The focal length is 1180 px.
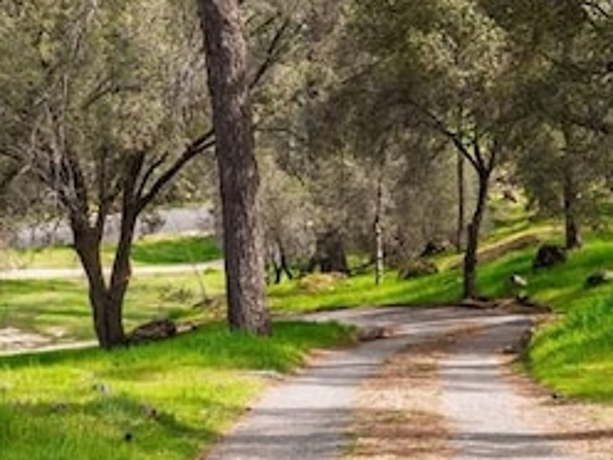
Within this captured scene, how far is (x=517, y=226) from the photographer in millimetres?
57991

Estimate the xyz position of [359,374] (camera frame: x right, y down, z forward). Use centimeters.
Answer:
(78, 212, 1714)

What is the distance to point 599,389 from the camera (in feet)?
46.5

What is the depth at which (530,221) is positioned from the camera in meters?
56.6

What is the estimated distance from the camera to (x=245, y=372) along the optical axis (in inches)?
653

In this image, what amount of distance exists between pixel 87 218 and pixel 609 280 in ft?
48.8

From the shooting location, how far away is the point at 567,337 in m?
18.9

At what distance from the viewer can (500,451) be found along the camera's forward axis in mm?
10417

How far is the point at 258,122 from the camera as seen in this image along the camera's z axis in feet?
93.4

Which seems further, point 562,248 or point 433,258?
point 433,258

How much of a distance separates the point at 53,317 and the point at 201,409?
39.9m

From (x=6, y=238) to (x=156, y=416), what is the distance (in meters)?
14.1

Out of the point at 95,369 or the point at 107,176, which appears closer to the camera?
the point at 95,369

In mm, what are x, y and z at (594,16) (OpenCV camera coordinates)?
(6472, -4799, 26454)

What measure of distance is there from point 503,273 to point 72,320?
63.2ft

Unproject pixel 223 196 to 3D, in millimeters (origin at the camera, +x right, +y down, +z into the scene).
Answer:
(-1347, -541, 19183)

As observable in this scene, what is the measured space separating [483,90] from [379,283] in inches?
813

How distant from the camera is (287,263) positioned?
6377 cm

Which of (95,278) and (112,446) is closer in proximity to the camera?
(112,446)

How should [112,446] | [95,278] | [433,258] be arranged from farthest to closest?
[433,258]
[95,278]
[112,446]

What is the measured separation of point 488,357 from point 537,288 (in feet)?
55.9

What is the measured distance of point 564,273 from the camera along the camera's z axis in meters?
37.3

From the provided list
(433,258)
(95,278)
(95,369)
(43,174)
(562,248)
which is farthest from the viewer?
(433,258)
